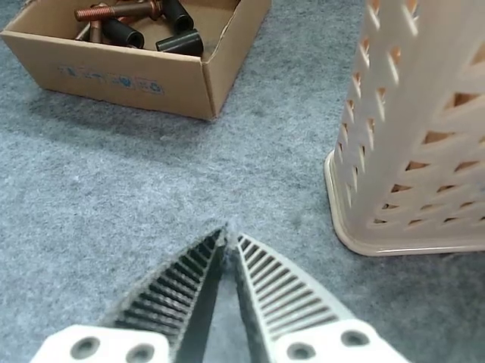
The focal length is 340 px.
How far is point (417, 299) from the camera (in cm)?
16.8
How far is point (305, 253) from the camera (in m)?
0.185
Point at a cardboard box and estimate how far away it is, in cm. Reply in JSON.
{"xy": [137, 75], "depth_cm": 22.1}
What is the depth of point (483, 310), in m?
0.163
